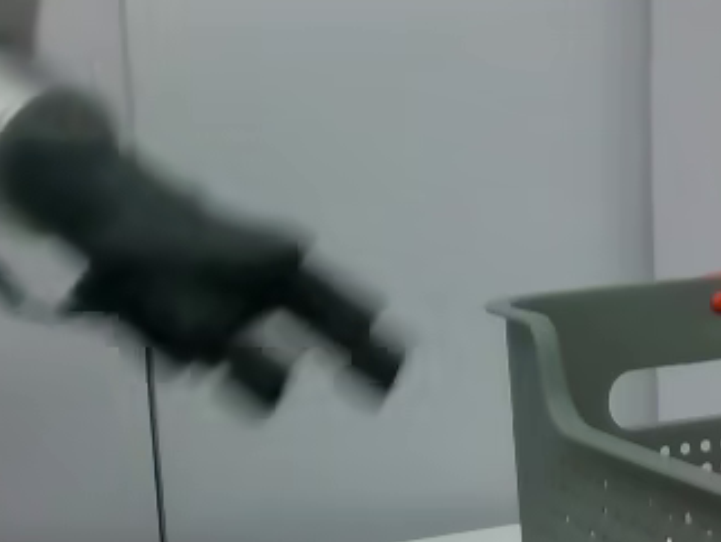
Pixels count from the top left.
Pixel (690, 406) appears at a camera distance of 94 centimeters.
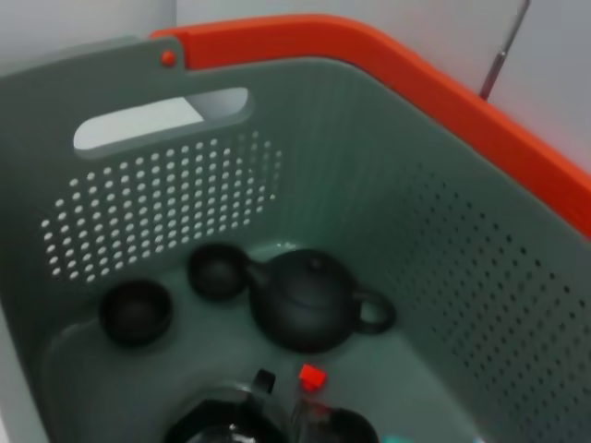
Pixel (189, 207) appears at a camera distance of 40 centimeters.
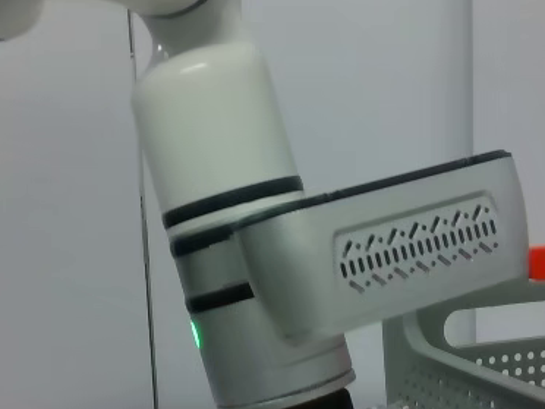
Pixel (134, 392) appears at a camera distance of 90 centimeters.
